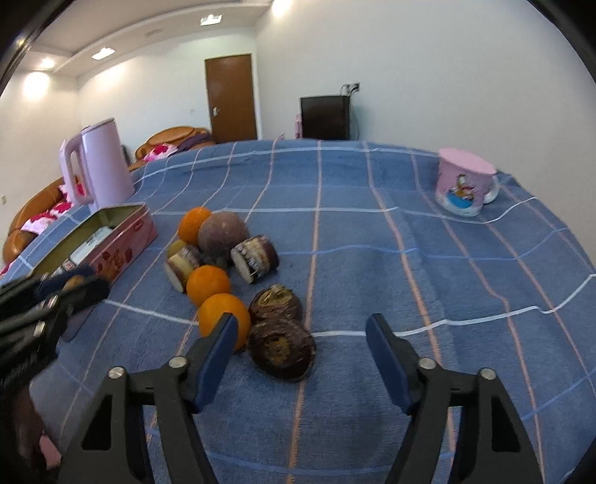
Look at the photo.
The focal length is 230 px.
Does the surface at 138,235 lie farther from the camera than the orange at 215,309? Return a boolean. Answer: true
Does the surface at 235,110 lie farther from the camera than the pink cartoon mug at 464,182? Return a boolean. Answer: true
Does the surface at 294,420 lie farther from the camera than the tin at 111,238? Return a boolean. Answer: false
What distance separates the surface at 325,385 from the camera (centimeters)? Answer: 11.9 centimeters or so.
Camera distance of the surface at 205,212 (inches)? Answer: I'd estimate 8.8 inches.
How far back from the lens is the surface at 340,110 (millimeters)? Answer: The depth is 1361 millimeters.
